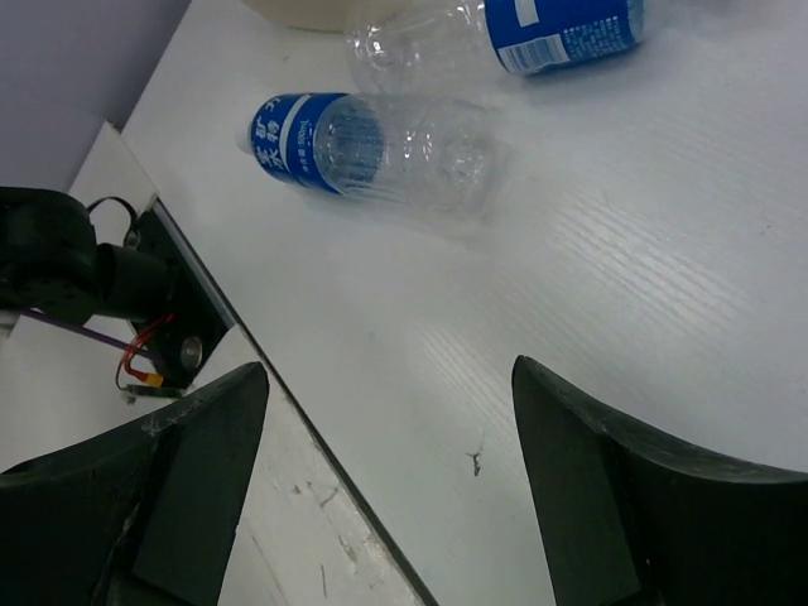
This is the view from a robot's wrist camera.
> Say whether the arm needs to shift left or right to align with the bottle located at 422,44.
For the bottle located at 422,44, it's right.
> What is the distance between the camera and the bottle located at 422,44?
I'd say 34.6 cm.
